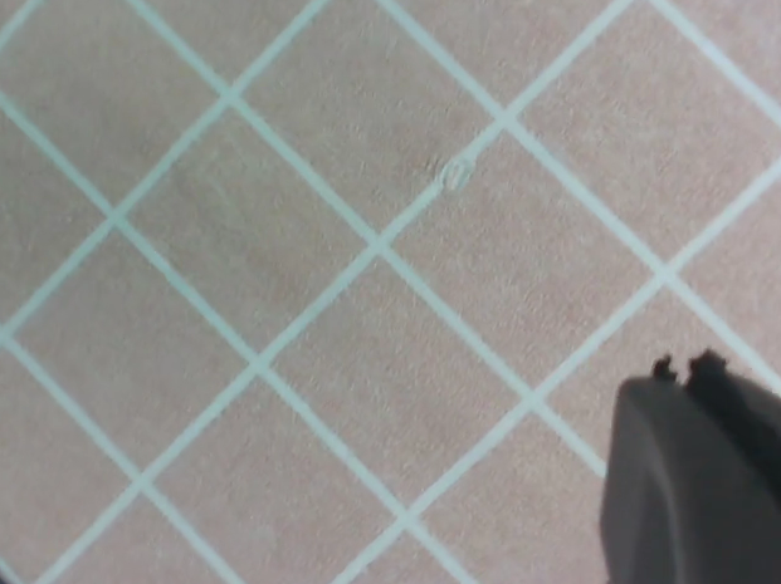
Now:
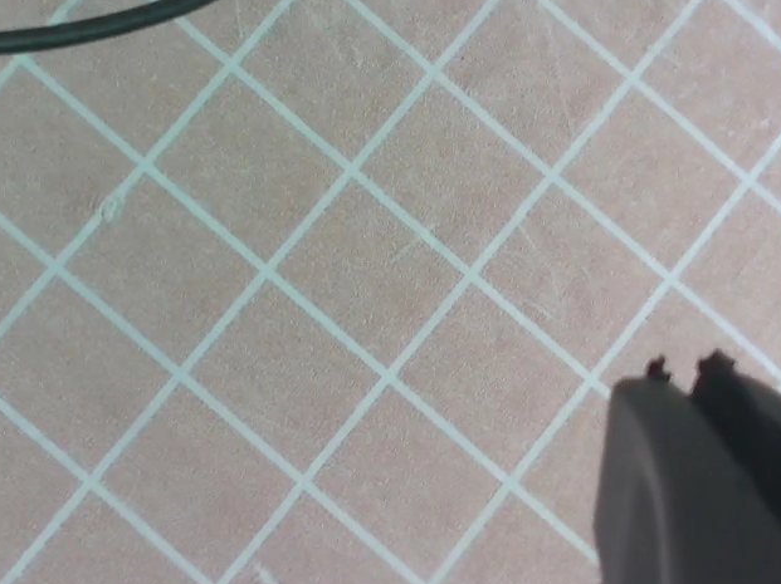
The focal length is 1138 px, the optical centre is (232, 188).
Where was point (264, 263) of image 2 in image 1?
[663, 263]
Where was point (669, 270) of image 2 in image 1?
out of view
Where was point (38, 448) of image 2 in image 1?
[345, 467]
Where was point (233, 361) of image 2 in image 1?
[608, 387]
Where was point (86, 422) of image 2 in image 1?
[405, 444]
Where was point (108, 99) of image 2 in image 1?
[464, 29]
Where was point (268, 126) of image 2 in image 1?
[687, 74]
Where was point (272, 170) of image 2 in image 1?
[686, 136]
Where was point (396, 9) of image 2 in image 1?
out of view
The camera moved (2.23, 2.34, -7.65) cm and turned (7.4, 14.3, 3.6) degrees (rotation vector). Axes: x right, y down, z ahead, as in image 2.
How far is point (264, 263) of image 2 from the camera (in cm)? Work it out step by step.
Match in image 1: (663, 263)
Lens distortion: small
Without the rotation = (663, 263) rotated by (-7.4, -14.3, -3.6) degrees = (372, 387)
Disparity in y = 387 - 263 = 124 px
Pixels from centre = 387 - 188 = 199 px
Depth = (focal length × move down - pixels from centre × move ahead) / disparity = (1138 × 2.34 - 199 × (-7.65)) / 124 = (2662.92 - (-1522.35)) / 124 = 4185.27 / 124 = 33.8 cm
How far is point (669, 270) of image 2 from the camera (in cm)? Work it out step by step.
Match in image 1: out of view, so can't triangulate
Depth ≈ 35.0 cm
